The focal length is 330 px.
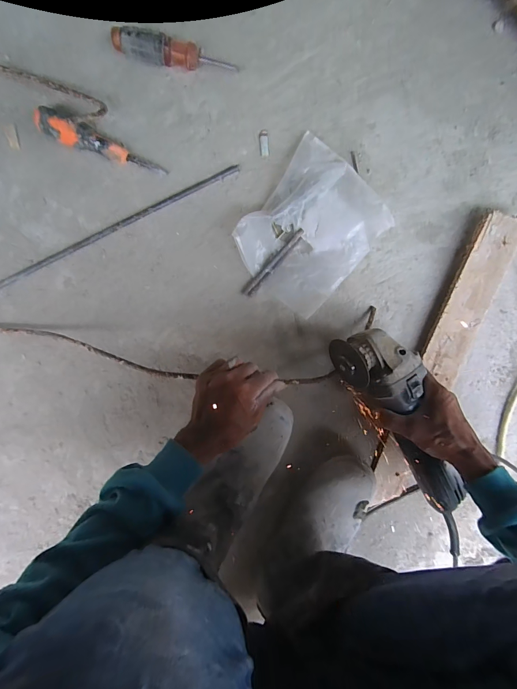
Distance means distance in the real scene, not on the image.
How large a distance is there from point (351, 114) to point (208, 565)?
55.9 centimetres

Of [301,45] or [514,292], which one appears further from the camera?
[514,292]

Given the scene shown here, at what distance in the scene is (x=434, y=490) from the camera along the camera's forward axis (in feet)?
1.436

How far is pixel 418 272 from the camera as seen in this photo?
1.620ft

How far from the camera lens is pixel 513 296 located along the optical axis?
50.5 cm

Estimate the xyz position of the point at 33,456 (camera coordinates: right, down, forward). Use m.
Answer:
(-0.327, 0.162, 0.484)

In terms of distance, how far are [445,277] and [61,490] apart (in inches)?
25.72

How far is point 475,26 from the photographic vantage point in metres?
0.450

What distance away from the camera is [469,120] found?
46.9cm

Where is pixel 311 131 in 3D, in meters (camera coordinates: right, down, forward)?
(0.072, -0.292, 0.457)

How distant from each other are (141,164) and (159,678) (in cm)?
50.3

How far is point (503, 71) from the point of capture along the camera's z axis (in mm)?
464

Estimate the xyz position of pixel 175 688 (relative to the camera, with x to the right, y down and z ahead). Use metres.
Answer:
(-0.026, 0.107, 0.104)

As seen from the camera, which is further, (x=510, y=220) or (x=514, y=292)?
(x=514, y=292)

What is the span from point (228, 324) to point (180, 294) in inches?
3.23

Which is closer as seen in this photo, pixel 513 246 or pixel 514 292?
pixel 513 246

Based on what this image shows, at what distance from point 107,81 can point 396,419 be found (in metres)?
0.574

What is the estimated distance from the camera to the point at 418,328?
50.4cm

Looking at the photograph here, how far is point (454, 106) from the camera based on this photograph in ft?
1.527

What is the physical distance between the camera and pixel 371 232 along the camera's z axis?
452mm

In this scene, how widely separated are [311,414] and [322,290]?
189 millimetres
